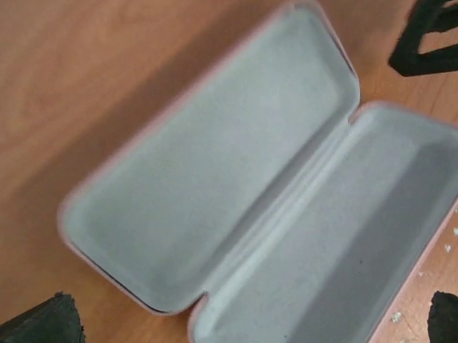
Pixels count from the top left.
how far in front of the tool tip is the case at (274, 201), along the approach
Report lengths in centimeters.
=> 9.3
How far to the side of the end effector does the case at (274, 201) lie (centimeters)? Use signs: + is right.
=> 1.1
